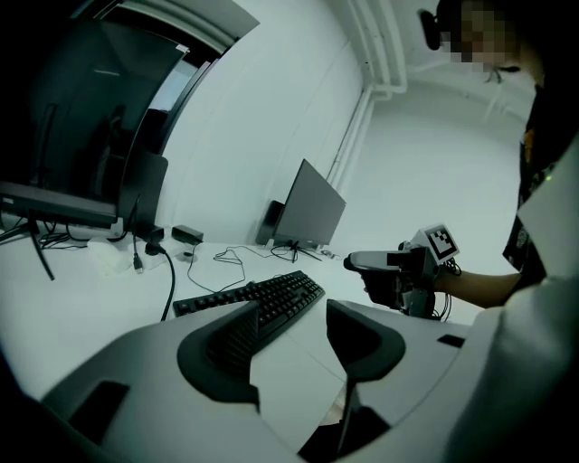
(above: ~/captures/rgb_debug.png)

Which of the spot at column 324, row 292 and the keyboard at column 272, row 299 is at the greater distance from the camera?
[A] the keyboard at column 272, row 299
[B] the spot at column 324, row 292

B

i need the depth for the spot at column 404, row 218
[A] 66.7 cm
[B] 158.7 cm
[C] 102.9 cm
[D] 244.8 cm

C

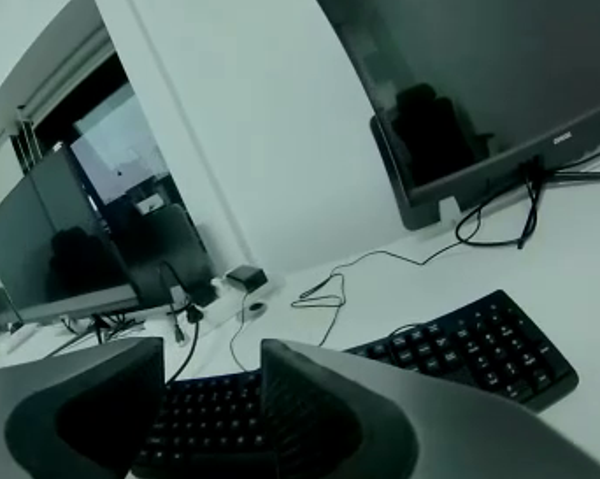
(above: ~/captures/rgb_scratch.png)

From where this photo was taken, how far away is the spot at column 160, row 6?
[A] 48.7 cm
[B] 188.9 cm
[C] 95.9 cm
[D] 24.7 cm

A

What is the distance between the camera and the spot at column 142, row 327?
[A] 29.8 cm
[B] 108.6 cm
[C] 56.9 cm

C

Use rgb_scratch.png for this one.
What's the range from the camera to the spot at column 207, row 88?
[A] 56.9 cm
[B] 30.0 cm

A

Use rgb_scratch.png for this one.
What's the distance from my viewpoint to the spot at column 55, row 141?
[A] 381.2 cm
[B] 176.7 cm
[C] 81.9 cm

C

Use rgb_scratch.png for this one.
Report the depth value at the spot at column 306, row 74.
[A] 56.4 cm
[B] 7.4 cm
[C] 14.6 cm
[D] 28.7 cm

A

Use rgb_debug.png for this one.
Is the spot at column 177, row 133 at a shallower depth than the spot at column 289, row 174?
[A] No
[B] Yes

B

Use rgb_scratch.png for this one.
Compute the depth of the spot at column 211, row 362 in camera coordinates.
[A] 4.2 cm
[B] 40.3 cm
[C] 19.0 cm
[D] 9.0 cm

B

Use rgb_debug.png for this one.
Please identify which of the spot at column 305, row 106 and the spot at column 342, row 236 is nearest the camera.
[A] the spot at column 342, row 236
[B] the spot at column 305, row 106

B

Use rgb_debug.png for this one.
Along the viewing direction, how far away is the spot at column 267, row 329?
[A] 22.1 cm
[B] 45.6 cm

A

